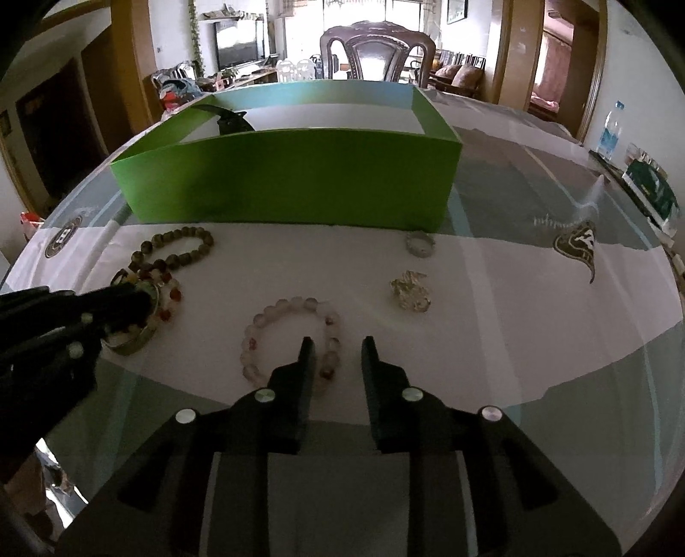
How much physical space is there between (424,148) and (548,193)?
245mm

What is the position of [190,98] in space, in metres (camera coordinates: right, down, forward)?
(-1.645, -1.994, 2.069)

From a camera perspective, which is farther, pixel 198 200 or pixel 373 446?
pixel 198 200

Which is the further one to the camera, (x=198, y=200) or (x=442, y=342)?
(x=198, y=200)

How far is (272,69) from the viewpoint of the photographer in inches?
140.61

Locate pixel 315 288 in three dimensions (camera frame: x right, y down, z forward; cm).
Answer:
(-1.4, 0.6, 15.7)

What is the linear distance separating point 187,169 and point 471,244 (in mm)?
216

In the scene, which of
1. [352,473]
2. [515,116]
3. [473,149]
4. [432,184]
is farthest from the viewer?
[515,116]

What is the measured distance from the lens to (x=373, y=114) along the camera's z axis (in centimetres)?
27.0

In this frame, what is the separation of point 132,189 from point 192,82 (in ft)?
10.829

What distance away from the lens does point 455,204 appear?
0.211 metres

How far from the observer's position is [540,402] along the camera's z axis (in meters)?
0.104

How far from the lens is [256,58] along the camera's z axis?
11.522ft

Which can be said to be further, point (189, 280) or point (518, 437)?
point (189, 280)

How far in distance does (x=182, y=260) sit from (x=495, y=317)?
0.702ft

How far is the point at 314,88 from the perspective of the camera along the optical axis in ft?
0.881

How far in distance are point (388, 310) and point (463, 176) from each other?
0.632ft

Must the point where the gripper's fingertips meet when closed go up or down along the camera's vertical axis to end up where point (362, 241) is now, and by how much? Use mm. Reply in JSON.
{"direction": "up", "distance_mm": 62}

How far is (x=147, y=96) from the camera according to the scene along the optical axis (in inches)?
73.95

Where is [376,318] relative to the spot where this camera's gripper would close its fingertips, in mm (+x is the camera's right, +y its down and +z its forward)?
(20, -15, 14)

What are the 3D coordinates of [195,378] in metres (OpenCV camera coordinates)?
(-0.077, 0.054, 0.119)

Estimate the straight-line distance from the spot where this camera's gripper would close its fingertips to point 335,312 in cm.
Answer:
2.5

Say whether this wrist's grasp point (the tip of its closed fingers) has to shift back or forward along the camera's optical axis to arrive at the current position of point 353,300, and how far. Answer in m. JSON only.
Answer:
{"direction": "forward", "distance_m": 0.021}

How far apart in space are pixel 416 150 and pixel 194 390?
0.595 ft

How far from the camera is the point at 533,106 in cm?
244.7

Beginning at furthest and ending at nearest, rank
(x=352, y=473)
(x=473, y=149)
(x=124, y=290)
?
(x=473, y=149) → (x=124, y=290) → (x=352, y=473)

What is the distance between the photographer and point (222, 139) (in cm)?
13.7
